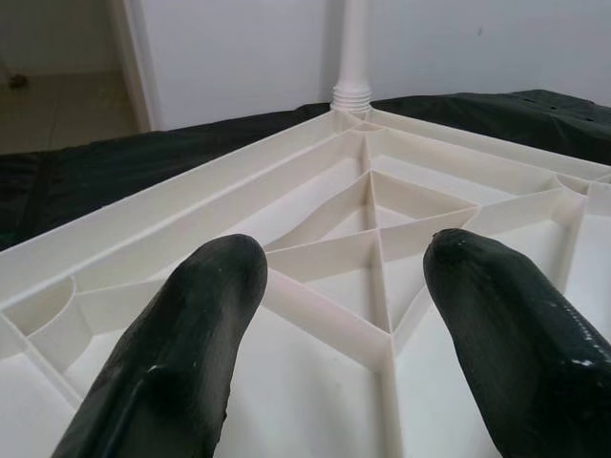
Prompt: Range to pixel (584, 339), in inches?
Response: 2.3 in

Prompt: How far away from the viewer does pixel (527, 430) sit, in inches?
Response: 2.5 in

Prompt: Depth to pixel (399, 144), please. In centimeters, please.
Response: 40.1 cm

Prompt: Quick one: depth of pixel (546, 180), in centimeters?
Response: 31.4 cm

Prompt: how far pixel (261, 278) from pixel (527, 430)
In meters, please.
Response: 0.062 m

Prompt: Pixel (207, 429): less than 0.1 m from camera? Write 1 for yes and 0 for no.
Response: 1

